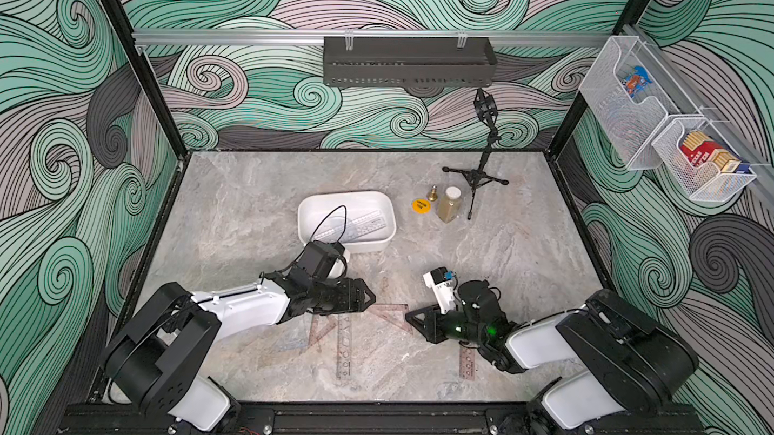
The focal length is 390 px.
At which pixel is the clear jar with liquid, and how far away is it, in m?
(449, 206), 1.007 m
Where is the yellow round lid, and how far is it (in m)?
(419, 205), 1.099 m
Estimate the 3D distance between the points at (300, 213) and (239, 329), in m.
0.468
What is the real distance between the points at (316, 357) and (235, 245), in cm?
35.8
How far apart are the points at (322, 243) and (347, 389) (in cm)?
30.8
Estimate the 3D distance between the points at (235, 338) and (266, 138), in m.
0.612
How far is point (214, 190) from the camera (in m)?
1.156
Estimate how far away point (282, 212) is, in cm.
108.7
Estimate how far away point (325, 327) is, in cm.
88.1
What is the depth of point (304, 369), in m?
0.822
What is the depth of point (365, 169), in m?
1.194
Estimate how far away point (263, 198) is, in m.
1.124
